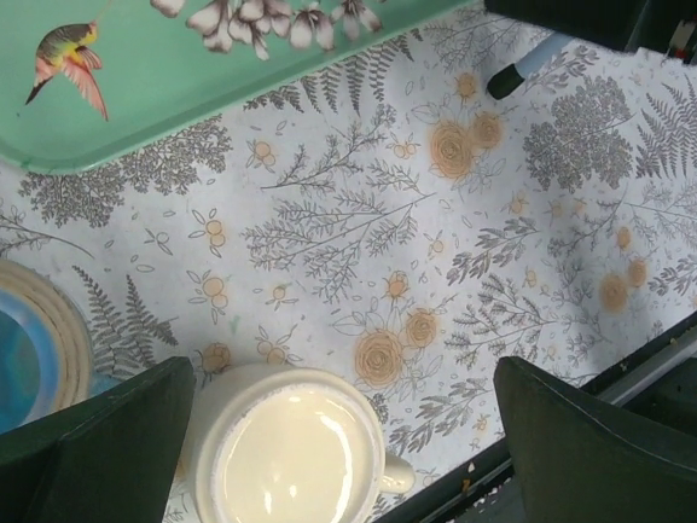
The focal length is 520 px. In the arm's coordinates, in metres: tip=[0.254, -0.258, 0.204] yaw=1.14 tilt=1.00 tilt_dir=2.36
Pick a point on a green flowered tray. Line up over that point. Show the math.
Green flowered tray: pixel (166, 81)
Where the gripper would land: (204, 335)
Error right in the image: about -0.027 m
Error up in the image: about 0.152 m
Image right, in the arm's axes = (cos(yaw), sin(yaw)) = (cos(1.14), sin(1.14)) = (0.418, 0.909)
Image up, in the arm's axes = (-sin(yaw), cos(yaw)) = (-0.909, 0.418)
Move = error right * image right + error up * image up = -0.027 * (0.418, 0.909) + 0.152 * (-0.909, 0.418) = (-0.149, 0.039) m
Goal = tip + move = (0.254, -0.258) + (-0.149, 0.039) = (0.105, -0.219) m
Length of the move = sqrt((-0.149)^2 + 0.039^2) = 0.154 m
Lined up already (within 0.02 m)? 0.154 >= 0.02, so no
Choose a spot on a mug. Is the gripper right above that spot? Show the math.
Mug: pixel (286, 464)
Where the gripper would land: (204, 335)
Error right in the image: about 0.022 m
Error up in the image: about -0.060 m
Image right, in the arm's axes = (cos(yaw), sin(yaw)) = (cos(1.14), sin(1.14)) = (0.418, 0.909)
Image up, in the arm's axes = (-sin(yaw), cos(yaw)) = (-0.909, 0.418)
Move = error right * image right + error up * image up = 0.022 * (0.418, 0.909) + (-0.060) * (-0.909, 0.418) = (0.064, -0.005) m
Goal = tip + move = (0.254, -0.258) + (0.064, -0.005) = (0.318, -0.263) m
Length of the move = sqrt(0.064^2 + (-0.005)^2) = 0.064 m
Lined up (within 0.02 m)? 0.064 >= 0.02, so no
